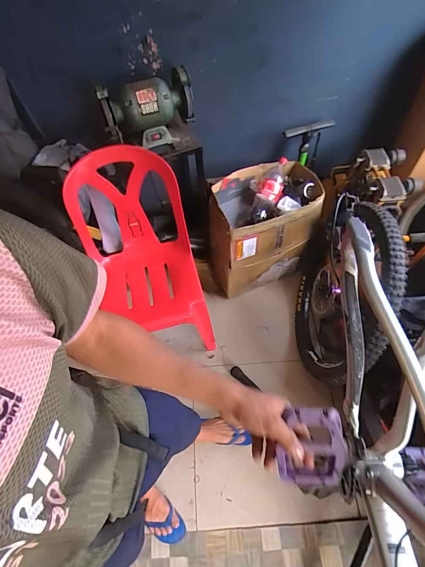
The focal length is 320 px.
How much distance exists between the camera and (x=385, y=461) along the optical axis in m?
0.574

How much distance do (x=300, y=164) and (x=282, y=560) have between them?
151.6cm

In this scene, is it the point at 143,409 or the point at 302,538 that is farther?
the point at 302,538

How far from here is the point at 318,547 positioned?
1.081m

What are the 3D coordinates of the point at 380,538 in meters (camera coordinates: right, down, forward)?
(0.267, 0.406, 0.509)

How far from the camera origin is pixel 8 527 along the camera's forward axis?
0.214 metres

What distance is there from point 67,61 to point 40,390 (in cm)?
128.3

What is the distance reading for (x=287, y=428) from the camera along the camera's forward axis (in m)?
0.445

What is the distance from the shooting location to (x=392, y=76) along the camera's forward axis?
1.212 m

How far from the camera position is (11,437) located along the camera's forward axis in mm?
215

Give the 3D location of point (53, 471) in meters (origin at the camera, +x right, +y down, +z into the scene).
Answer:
(-0.133, 0.156, 0.266)

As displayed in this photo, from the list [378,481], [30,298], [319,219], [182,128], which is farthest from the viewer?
[319,219]

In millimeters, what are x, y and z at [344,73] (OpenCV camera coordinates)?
(499, -792, 1206)

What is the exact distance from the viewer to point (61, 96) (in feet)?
4.063

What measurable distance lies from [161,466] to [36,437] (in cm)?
48.8

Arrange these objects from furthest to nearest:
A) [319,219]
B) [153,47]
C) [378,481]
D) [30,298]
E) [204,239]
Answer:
[204,239], [319,219], [153,47], [378,481], [30,298]

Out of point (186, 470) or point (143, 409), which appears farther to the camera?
point (186, 470)

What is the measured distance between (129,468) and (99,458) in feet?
0.586

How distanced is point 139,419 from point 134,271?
2.452ft

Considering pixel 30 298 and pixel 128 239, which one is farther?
pixel 128 239

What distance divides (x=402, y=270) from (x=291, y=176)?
74.2cm

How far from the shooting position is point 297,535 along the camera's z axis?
43.63 inches

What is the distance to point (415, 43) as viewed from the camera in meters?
1.140
